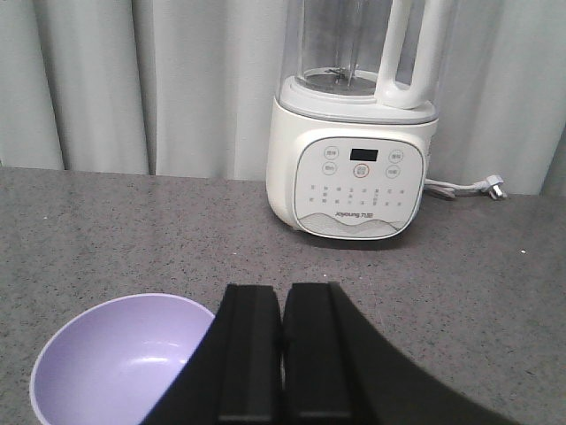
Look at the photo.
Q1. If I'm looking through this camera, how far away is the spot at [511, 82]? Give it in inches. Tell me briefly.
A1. The distance from the camera to the spot at [511, 82] is 25.8 in.

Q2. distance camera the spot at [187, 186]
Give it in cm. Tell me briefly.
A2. The estimated depth of the spot at [187, 186] from the camera is 67.2 cm.

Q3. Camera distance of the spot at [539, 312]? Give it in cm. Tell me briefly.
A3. In camera coordinates, the spot at [539, 312] has a depth of 47.4 cm.

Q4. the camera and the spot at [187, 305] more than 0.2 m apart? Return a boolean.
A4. true

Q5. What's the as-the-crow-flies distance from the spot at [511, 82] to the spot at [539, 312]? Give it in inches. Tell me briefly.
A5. The real-world distance between the spot at [511, 82] and the spot at [539, 312] is approximately 13.8 in.

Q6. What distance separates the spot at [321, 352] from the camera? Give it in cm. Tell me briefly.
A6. The spot at [321, 352] has a depth from the camera of 8.4 cm.

